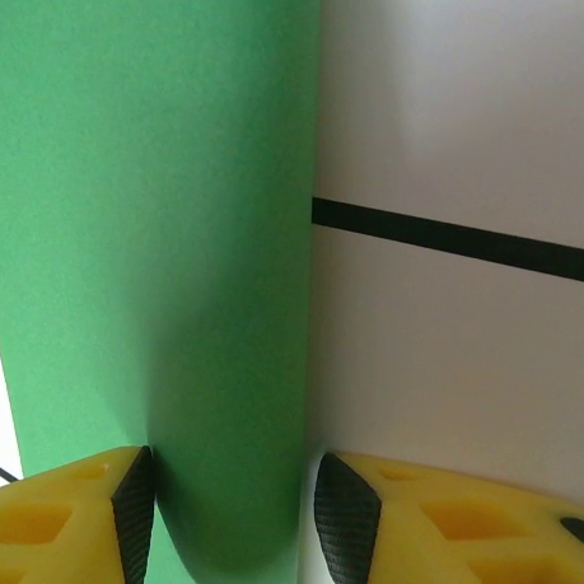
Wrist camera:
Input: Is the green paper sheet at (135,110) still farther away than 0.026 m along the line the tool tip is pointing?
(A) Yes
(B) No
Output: (B) No
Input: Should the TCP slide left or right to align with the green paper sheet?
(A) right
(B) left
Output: (B) left
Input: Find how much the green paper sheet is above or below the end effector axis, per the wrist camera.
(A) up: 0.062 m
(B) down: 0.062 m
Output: (A) up: 0.062 m
